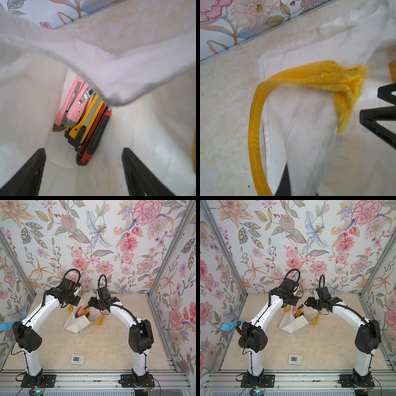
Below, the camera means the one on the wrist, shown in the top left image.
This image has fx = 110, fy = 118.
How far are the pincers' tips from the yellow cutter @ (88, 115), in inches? around 6.0 inches
